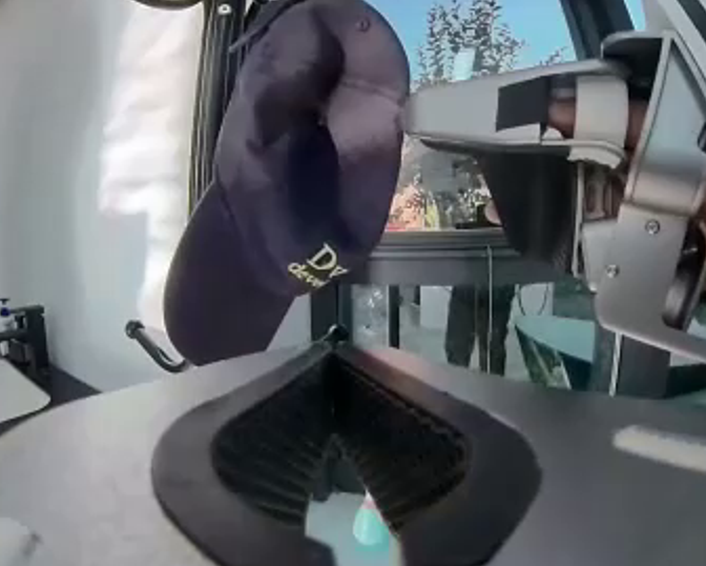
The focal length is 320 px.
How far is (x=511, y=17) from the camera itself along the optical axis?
1.867 ft

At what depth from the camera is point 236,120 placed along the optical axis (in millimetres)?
149

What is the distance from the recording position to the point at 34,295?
70.4 cm

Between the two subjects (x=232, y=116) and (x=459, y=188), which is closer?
(x=232, y=116)

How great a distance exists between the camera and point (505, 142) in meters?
0.12

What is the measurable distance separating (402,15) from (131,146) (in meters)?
0.75

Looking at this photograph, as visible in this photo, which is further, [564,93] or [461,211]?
[461,211]

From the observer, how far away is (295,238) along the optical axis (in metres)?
0.17

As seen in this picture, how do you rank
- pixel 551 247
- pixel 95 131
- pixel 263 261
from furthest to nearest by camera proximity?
pixel 95 131, pixel 263 261, pixel 551 247

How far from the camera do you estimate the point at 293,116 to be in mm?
158

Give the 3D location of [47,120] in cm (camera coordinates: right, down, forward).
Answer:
(-92.2, -42.3, 61.7)

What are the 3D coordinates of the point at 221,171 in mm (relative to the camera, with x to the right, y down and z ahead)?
(-71, -58, 155)

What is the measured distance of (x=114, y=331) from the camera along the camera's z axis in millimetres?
618

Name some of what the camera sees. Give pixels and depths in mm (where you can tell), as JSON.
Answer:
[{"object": "cap", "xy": [278, 165], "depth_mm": 158}, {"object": "window", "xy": [492, 28]}]

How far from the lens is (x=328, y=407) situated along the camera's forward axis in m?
0.11

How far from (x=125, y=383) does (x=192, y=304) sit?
650mm

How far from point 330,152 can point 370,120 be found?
0.03 m

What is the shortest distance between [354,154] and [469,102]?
74mm
